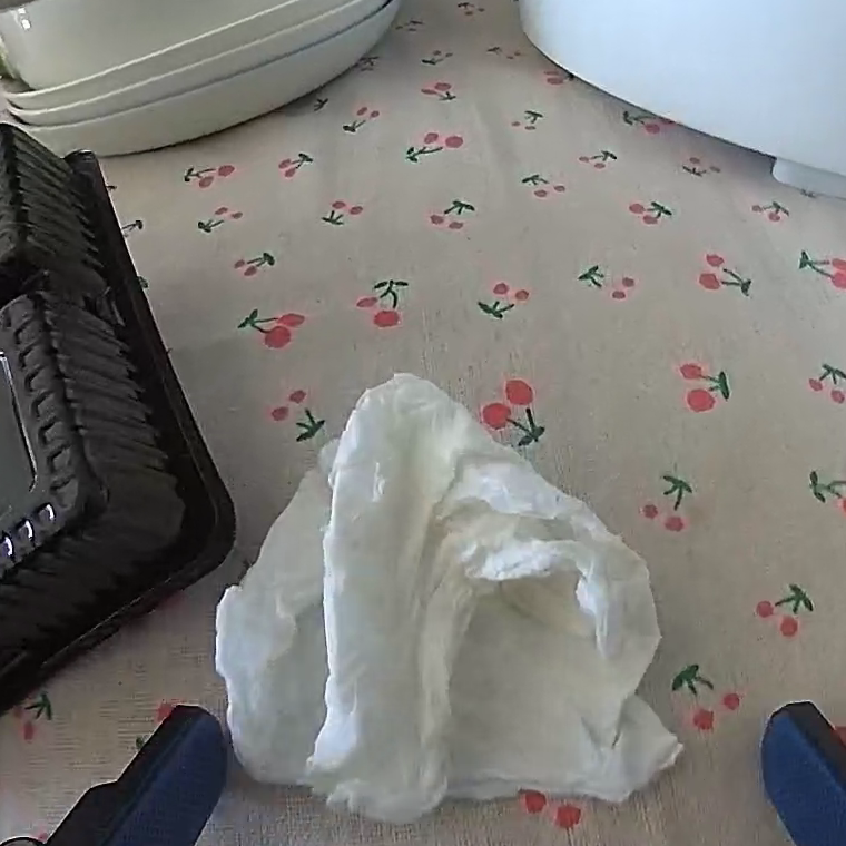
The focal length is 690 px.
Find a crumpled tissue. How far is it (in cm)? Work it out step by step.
Pixel: (449, 596)
Edges: (343, 808), (578, 500)
Size in pixels = √((578 - 343)² + (808 - 500)²) = 387 px
Actual size ≈ 5.9 cm
Depth = focal length · actual size / size in pixels = 690 · 5.9 / 387 = 10.5 cm
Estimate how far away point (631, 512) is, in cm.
13.4
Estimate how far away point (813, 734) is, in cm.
9.6
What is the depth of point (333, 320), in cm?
15.9
